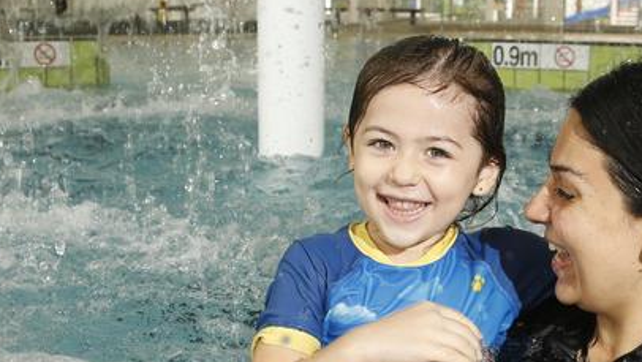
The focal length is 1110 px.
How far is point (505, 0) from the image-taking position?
72.2 feet

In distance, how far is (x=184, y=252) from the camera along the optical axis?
15.8ft

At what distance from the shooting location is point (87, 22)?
60.0ft

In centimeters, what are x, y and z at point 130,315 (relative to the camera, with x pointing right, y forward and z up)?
(-67, 392, -47)

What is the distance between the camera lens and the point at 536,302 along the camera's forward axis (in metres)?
2.48

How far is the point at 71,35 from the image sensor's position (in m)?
14.2

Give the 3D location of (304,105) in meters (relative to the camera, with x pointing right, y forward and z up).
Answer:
(-0.10, 6.51, 0.44)

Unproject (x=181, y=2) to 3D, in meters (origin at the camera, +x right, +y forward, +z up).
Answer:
(-2.72, 21.97, 3.48)

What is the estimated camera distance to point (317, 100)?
656cm

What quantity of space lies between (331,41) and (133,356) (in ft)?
41.9

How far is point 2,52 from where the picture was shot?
11.5m

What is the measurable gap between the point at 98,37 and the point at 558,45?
5496 millimetres

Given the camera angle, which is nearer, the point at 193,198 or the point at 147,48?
the point at 193,198

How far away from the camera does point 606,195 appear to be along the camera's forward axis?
1991 mm

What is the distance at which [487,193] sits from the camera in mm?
2556

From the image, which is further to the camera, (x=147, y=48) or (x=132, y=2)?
(x=132, y=2)

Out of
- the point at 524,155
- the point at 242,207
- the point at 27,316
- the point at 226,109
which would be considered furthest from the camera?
the point at 226,109

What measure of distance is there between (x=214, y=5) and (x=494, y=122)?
66.1 ft

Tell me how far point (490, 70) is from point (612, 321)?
67 cm

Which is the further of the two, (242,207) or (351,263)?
(242,207)

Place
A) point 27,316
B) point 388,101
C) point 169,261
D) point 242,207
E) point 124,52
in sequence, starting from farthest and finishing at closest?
point 124,52 → point 242,207 → point 169,261 → point 27,316 → point 388,101

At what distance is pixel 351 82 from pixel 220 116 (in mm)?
2560

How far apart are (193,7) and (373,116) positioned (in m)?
18.6
